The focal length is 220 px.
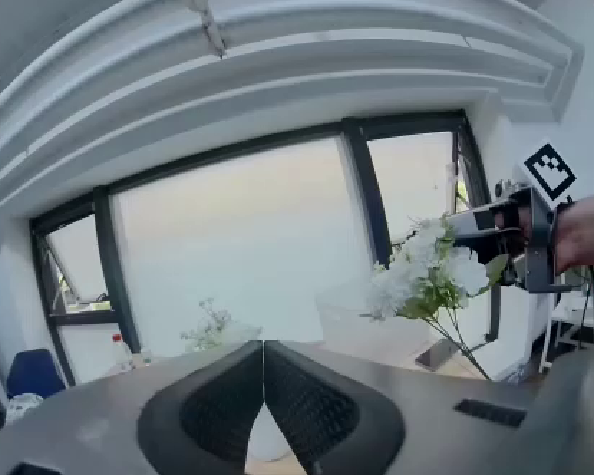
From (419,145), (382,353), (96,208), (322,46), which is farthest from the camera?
(419,145)

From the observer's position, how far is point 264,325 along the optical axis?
1239 mm

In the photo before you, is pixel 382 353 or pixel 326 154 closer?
pixel 382 353

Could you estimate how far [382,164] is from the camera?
54.29 inches

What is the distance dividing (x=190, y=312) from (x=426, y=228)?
1342 mm

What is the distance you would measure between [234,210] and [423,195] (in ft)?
4.234

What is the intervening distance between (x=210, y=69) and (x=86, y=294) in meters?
1.788

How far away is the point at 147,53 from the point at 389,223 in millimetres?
1584

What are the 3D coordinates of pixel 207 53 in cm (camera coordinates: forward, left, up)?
(66.4, 33.1, 75.0)

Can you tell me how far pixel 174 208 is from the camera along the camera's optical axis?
118.1cm

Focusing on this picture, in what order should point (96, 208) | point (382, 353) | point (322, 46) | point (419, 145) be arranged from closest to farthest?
point (382, 353) → point (322, 46) → point (96, 208) → point (419, 145)

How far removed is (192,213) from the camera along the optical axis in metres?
1.194

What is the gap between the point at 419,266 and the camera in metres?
0.242

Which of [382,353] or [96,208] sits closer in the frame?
[382,353]

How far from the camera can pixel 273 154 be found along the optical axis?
1235 mm

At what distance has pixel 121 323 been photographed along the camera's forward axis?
1068mm

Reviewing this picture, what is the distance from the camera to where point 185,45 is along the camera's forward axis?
58.4 cm

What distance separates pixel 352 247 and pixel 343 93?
2.689 ft

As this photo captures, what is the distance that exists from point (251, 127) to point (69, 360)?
2.336 metres

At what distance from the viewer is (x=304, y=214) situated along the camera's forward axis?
4.129ft

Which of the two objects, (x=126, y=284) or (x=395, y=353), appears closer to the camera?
(x=395, y=353)

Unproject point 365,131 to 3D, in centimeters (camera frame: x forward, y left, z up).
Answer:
(121.7, -42.0, 62.6)

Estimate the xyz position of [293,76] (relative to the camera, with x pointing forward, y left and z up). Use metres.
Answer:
(0.917, -0.008, 0.782)
